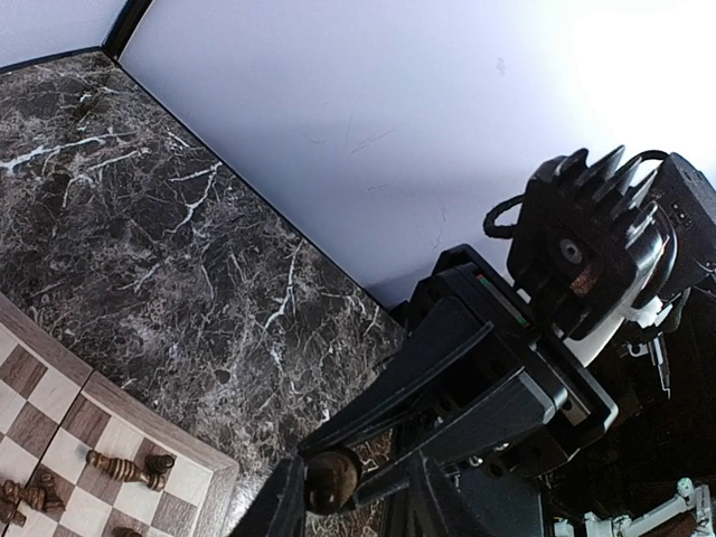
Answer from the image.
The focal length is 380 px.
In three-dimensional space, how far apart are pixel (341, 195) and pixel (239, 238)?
8.2 inches or so.
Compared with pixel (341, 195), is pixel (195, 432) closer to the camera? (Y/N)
Y
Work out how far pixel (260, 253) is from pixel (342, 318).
Around 6.0 inches.
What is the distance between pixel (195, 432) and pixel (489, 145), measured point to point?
Roughly 21.3 inches.
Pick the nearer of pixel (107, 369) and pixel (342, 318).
Pixel (107, 369) is the nearer one.
